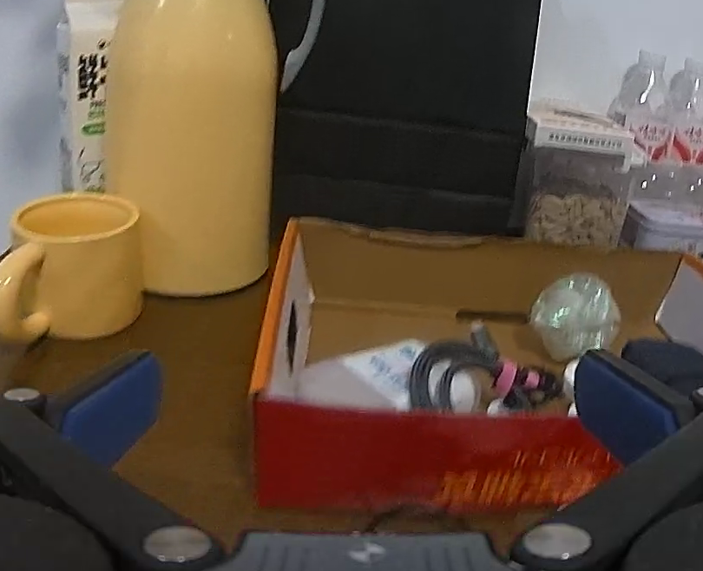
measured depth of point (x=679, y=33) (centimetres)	64.8
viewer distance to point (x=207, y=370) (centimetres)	41.6
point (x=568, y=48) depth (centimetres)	66.4
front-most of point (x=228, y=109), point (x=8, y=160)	point (x=228, y=109)
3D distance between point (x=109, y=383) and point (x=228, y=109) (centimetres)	37.0
